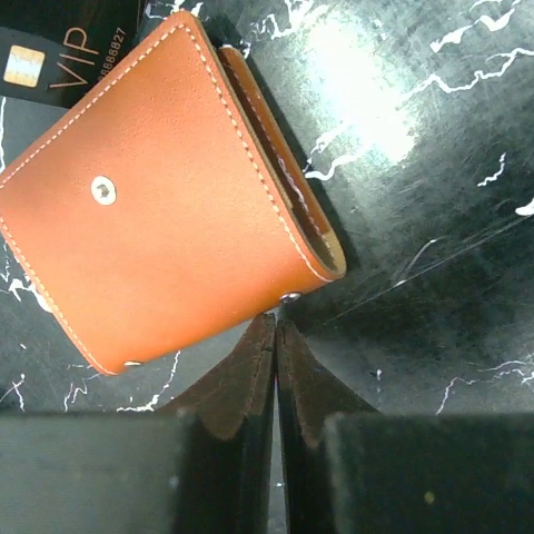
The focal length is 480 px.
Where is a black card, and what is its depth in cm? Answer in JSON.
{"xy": [20, 49], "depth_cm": 12.6}
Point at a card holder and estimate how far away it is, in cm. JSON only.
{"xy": [164, 223], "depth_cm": 13.9}
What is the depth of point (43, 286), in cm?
16.7
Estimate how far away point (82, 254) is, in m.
0.155
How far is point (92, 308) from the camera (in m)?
0.162
